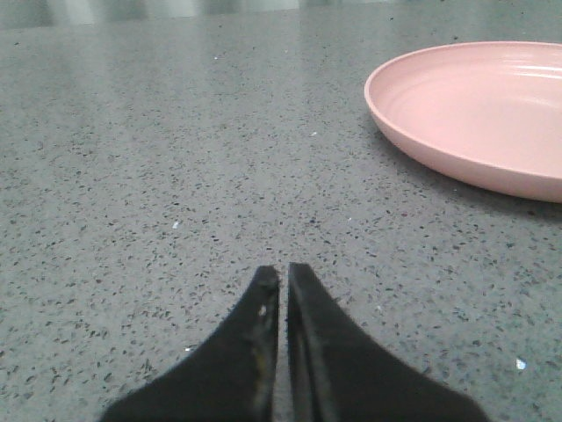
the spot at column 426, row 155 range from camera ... 0.219 metres
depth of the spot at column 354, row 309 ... 0.169 metres
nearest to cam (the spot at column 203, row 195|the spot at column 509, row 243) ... The spot at column 509, row 243
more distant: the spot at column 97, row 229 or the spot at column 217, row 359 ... The spot at column 97, row 229
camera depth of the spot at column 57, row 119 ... 0.340 metres
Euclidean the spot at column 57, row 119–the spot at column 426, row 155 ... 0.278 metres
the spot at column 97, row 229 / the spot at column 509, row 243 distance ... 0.197 metres
